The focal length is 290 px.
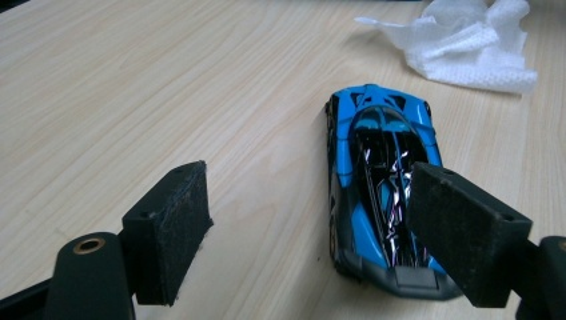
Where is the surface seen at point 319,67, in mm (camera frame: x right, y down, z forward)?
(32, -82, 254)

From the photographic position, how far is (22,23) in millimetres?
296

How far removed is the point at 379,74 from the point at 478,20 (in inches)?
3.84

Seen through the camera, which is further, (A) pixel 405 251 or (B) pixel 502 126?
(B) pixel 502 126

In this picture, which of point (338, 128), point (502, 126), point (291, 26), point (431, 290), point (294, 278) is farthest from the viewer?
point (291, 26)

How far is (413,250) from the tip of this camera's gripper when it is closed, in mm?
64

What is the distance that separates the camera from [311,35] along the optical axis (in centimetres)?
28.3

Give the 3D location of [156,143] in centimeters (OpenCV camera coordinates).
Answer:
(-9.0, -1.2, 20.6)

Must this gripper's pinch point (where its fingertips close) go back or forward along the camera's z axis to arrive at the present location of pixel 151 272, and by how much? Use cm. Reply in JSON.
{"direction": "back", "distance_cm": 4.7}

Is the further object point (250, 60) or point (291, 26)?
point (291, 26)

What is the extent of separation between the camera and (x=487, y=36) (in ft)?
0.79

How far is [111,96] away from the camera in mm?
234

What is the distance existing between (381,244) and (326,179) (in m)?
0.06

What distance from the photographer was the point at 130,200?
0.18m

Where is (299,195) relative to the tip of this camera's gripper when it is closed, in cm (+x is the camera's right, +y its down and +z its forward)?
(0.1, 1.5, 6.9)

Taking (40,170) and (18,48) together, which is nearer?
(40,170)

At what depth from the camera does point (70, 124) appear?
216mm

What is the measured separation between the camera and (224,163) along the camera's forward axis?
196 millimetres

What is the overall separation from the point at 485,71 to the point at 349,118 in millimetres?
143

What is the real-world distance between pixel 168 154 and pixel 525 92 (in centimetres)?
28.0

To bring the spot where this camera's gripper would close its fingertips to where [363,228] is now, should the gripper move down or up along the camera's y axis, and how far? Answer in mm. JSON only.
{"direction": "down", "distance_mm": 26}

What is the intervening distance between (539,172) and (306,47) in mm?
205

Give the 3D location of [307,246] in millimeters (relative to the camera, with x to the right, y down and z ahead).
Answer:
(14, 48, 164)

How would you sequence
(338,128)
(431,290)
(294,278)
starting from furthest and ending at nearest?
(338,128) → (294,278) → (431,290)

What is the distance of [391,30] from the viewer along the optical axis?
256 mm

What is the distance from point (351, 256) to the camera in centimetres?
13.5

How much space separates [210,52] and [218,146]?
11.1 cm
